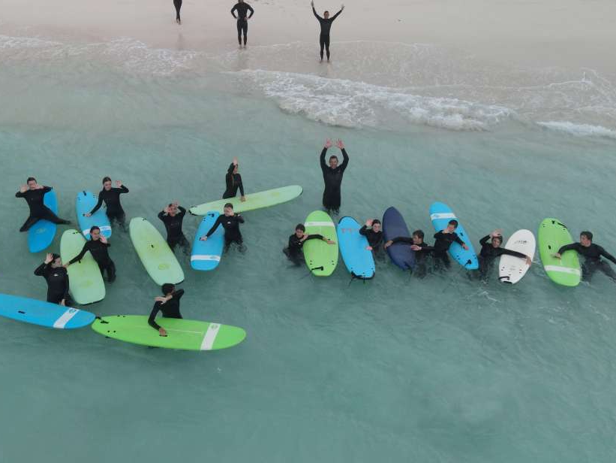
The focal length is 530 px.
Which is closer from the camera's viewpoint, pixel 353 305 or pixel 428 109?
pixel 353 305

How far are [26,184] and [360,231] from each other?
729cm

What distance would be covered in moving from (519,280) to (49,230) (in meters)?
8.95

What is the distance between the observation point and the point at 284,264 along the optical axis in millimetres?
10116

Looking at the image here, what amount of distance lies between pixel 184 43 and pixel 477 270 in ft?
46.0

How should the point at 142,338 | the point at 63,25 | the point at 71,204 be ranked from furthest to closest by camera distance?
the point at 63,25, the point at 71,204, the point at 142,338

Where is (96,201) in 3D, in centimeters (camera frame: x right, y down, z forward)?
(-446, -62, 1110)

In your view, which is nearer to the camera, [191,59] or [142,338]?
[142,338]

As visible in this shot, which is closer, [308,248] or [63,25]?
[308,248]

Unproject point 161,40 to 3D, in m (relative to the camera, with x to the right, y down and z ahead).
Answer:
(-5.33, -6.95, 19.27)

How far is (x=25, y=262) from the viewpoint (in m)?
9.76

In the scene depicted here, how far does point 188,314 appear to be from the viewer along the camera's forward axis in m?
9.00

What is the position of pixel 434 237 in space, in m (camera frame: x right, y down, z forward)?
(2.38, 0.11, 10.10)

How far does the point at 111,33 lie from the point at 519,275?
1696 cm

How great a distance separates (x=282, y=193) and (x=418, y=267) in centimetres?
350

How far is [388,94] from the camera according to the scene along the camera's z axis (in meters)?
16.6

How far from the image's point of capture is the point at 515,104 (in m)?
16.2

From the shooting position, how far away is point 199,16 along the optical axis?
71.4ft

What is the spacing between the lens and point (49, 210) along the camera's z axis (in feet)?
33.9

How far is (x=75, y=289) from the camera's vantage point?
350 inches

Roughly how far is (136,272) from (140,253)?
35 centimetres

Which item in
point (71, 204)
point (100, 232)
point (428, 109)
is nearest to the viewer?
point (100, 232)

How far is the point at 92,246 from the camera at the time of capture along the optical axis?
9076 mm
